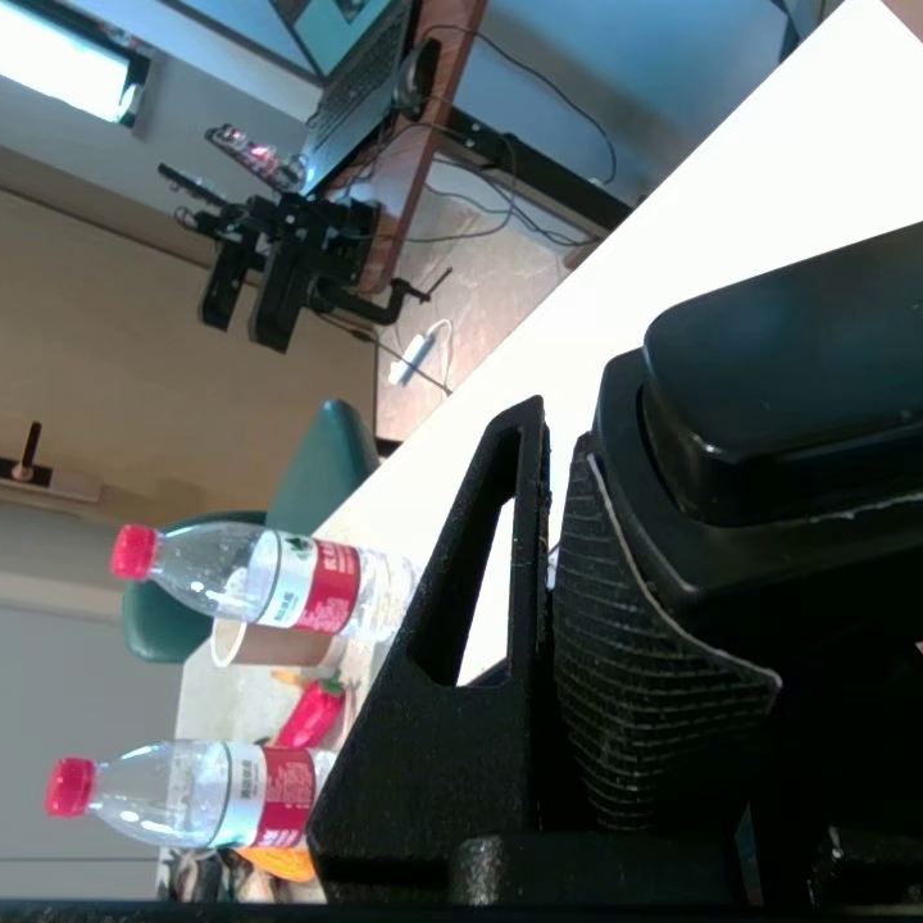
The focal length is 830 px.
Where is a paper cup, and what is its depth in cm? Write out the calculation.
Position in the image: (301, 651)
Edge pixels: (212, 642), (332, 642)
Size in pixels = 332 − 212 = 120 px
Actual size ≈ 10.2 cm
Depth = focal length × actual size ÷ size in pixels = 830 × 10.2 ÷ 120 = 70.5 cm
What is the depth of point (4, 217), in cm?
242.6
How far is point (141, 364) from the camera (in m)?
2.50
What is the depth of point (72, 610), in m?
2.10
